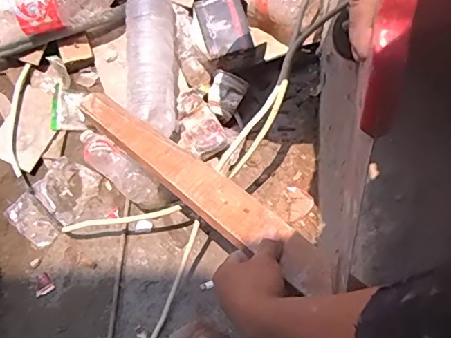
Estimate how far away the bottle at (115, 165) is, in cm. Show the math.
Edge pixels: (80, 136), (161, 206)
Real span: about 17.8 cm
Apparent span = sqrt((161 - 80)^2 + (206 - 136)^2) = 107 px
Focal length: about 490 px
Depth = focal length * real span / apparent span = 490 * 17.8 / 107 = 81.5 cm
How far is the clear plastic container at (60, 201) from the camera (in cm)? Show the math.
Edge pixels: (87, 167), (22, 235)
Real span: about 16.4 cm
Apparent span = sqrt((87 - 22)^2 + (235 - 167)^2) = 94 px
Depth = focal length * real span / apparent span = 490 * 16.4 / 94 = 85.5 cm
